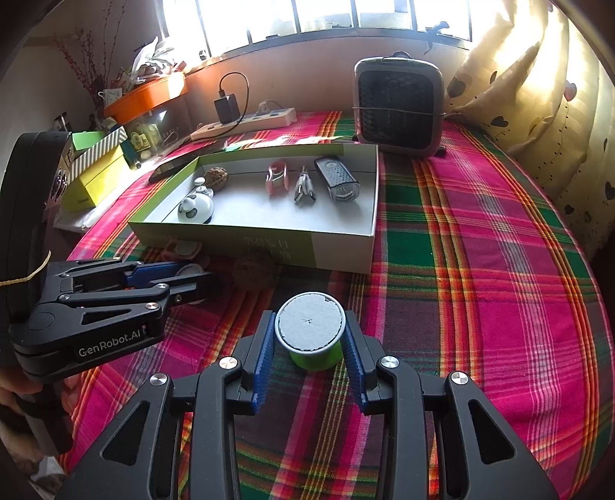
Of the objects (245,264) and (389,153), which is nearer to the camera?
(245,264)

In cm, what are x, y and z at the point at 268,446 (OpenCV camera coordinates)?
(-1.9, 9.8, 9.3)

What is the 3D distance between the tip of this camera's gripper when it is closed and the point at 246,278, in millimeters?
50

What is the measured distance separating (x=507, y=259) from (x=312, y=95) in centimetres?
55.6

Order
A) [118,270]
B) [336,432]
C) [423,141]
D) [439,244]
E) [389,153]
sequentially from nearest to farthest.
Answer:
[336,432] < [118,270] < [439,244] < [423,141] < [389,153]

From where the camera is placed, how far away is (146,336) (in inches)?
3.53

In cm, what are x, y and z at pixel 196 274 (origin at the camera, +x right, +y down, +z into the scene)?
(-7.4, 1.1, 14.9)

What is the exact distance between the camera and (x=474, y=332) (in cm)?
11.5

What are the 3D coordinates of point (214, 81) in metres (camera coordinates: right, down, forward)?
(-0.264, -0.511, 0.506)

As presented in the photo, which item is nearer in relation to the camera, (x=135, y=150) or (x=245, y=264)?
(x=245, y=264)

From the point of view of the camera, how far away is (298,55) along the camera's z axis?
419 millimetres

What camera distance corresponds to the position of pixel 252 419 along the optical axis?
105 millimetres

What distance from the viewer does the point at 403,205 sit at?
0.204 metres

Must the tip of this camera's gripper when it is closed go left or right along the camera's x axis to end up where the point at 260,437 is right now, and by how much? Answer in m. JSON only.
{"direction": "left", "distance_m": 0.025}

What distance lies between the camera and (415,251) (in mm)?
165

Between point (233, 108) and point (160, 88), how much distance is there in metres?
0.244

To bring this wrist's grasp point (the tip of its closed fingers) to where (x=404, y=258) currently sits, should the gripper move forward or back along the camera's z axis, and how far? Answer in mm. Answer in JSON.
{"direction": "forward", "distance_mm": 34}

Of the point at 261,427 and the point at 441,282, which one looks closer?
the point at 261,427

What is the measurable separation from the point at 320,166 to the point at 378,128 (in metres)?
0.109

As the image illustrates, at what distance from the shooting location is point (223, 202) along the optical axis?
0.816ft

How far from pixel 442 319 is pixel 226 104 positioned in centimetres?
55.0

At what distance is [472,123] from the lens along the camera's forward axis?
36.6 cm

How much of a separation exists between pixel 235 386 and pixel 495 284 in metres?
0.178

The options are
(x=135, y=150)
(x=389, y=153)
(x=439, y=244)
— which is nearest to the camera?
(x=439, y=244)

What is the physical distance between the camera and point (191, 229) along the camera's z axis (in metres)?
0.170

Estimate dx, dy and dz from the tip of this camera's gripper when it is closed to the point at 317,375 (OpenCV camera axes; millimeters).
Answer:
(5, 28, -11)

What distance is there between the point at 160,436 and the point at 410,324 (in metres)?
0.135
